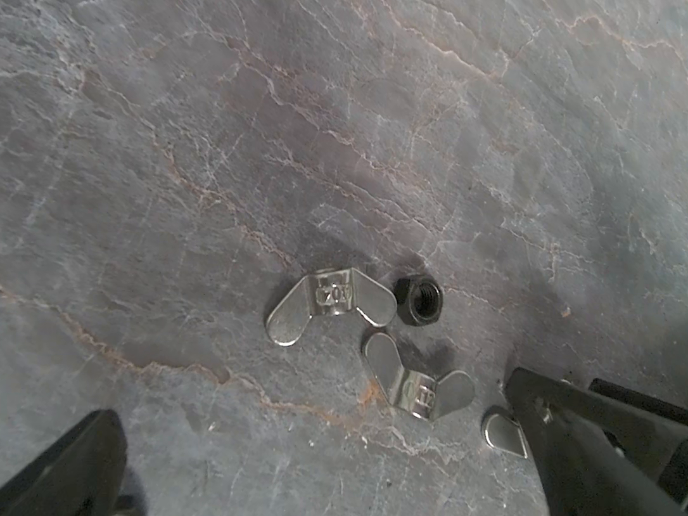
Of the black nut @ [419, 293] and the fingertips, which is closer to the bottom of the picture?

The fingertips are nearer the bottom of the picture than the black nut @ [419, 293].

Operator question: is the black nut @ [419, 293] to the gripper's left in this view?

No

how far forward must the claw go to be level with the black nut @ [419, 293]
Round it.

Something like 10 centimeters.

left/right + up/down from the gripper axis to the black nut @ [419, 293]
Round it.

Go 5 centimeters to the right and 4 centimeters down.

